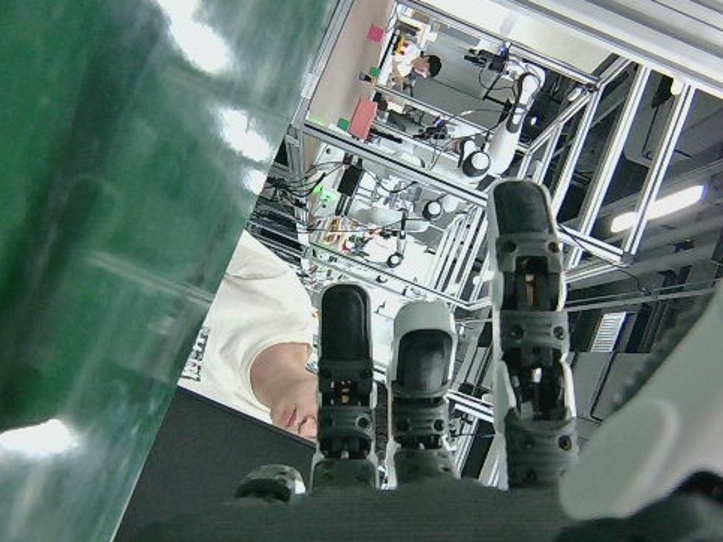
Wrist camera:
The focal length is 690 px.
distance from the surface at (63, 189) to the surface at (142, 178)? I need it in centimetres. 3.5
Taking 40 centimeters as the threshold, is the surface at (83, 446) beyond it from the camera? no
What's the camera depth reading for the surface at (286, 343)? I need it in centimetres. 139.9
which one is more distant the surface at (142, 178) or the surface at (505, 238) surface at (505, 238)
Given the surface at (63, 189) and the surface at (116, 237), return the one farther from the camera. surface at (116, 237)
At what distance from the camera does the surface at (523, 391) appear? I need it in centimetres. 18.5
